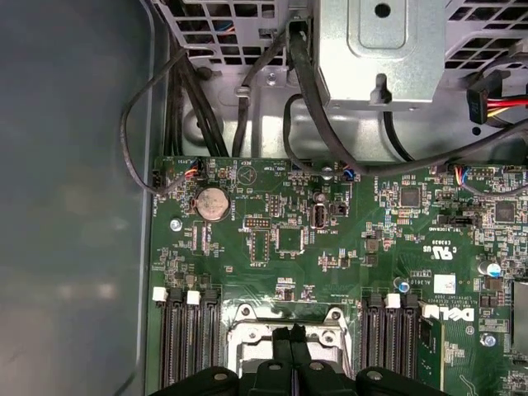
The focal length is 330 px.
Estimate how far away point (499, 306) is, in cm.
19.8
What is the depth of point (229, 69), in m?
0.222
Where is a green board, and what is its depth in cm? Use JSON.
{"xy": [266, 256], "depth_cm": 20.5}
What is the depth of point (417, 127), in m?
0.217
